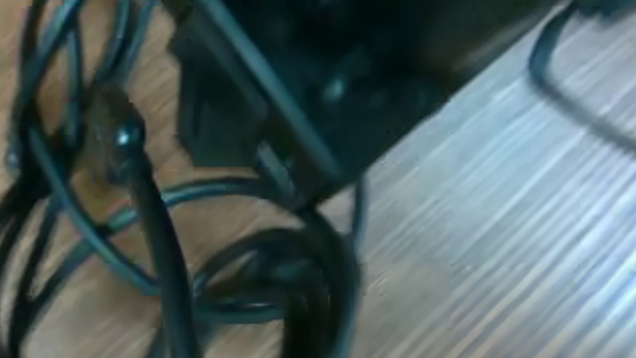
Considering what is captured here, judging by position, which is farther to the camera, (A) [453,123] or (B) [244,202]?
(A) [453,123]

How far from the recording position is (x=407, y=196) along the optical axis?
0.27 m

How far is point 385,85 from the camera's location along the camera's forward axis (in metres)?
0.15

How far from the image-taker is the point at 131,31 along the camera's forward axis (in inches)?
9.93

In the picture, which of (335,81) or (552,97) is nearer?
(335,81)

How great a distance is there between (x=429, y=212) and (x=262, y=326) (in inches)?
3.23

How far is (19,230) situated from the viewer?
0.22 m

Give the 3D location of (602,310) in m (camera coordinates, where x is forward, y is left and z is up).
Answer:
(0.280, -0.111, -0.053)

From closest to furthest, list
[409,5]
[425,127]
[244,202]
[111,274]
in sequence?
[409,5] < [111,274] < [244,202] < [425,127]

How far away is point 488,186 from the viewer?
28.2 cm

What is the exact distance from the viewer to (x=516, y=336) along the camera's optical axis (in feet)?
0.88

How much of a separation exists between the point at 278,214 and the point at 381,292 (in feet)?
0.16

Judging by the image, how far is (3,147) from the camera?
23.4cm

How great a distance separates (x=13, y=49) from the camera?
0.805 feet

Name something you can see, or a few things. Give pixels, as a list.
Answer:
- cables (53, 350)

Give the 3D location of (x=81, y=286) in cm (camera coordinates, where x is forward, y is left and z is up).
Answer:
(22.8, 8.7, -3.9)

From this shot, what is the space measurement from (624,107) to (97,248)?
0.753 feet
